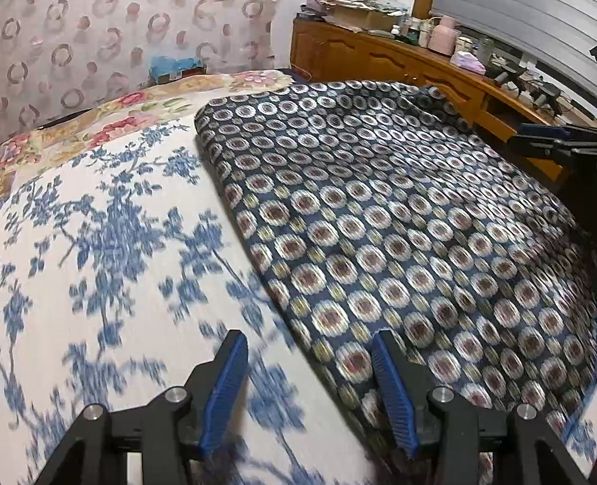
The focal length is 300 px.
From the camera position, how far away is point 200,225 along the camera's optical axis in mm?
183

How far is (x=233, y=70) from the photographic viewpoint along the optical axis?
5.840 ft

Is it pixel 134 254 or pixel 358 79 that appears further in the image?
pixel 358 79

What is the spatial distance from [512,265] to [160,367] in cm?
21.1

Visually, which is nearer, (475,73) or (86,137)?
(86,137)

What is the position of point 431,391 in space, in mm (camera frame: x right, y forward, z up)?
(38, 70, -42)

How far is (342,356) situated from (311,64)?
2.13m

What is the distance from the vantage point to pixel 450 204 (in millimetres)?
194

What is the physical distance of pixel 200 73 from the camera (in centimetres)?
149.6

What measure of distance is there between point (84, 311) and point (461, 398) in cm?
18.2

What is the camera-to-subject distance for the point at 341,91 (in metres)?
0.27

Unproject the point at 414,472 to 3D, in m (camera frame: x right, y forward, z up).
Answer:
(0.048, 0.090, -0.097)

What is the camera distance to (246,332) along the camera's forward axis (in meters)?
0.14

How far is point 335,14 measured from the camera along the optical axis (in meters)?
1.43

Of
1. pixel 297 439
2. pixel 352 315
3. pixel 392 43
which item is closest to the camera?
pixel 297 439

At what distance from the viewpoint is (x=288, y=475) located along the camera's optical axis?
94 millimetres

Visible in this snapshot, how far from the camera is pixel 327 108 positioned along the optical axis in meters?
0.26

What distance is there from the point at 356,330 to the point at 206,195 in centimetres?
13.9

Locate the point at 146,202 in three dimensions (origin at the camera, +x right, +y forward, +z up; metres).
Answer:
(-0.111, 0.195, 0.030)

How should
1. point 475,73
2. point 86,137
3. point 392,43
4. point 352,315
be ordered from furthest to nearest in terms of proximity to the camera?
point 392,43
point 475,73
point 86,137
point 352,315

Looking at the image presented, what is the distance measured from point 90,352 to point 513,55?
1.94 metres

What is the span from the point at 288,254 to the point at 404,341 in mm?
75

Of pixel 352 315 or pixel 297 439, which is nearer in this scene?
pixel 297 439
